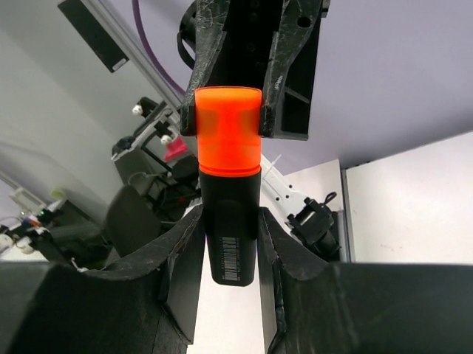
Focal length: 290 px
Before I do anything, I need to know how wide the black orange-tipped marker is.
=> 1.0 in
